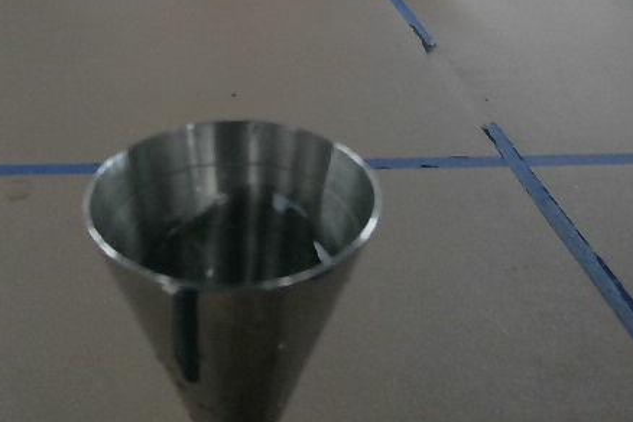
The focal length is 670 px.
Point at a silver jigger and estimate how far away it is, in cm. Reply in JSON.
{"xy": [230, 226], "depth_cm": 13.3}
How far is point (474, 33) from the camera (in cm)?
51.3
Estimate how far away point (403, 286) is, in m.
0.263
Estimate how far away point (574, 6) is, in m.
0.580
